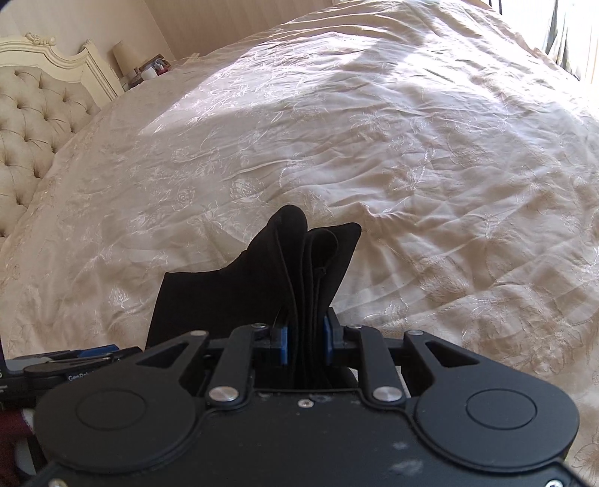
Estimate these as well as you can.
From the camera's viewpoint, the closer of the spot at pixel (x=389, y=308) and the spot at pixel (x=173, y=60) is the spot at pixel (x=389, y=308).
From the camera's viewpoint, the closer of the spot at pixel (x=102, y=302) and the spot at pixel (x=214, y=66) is the spot at pixel (x=102, y=302).
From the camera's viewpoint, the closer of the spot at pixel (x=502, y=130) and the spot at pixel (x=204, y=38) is the spot at pixel (x=502, y=130).
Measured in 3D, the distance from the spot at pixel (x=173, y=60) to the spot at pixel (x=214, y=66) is 144.7cm.
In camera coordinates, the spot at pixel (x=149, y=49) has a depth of 152.9cm.
